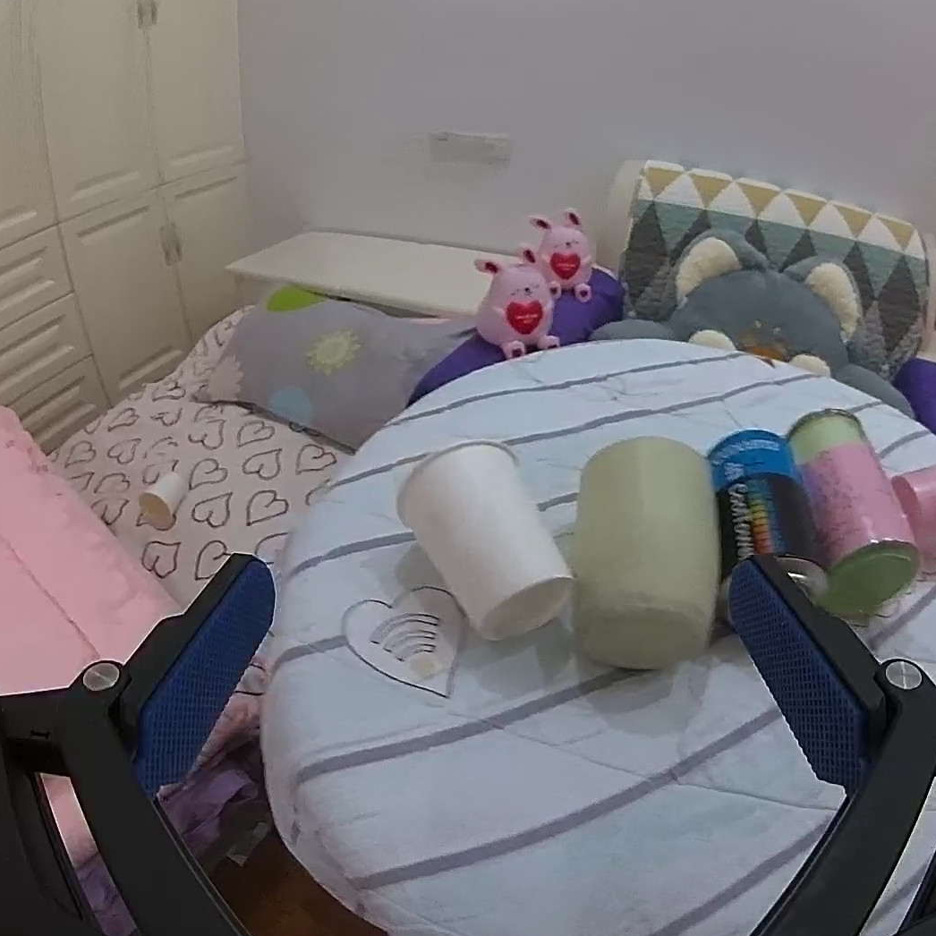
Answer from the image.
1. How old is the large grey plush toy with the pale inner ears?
The photo cannot show its age.
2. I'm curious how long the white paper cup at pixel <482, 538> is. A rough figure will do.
10 centimetres
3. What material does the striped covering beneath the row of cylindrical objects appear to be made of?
Fabric
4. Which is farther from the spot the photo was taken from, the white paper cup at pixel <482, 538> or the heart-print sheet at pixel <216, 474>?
the heart-print sheet
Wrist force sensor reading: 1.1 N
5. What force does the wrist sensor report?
1.1 N
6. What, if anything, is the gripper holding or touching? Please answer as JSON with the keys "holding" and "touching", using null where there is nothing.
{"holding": null, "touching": null}
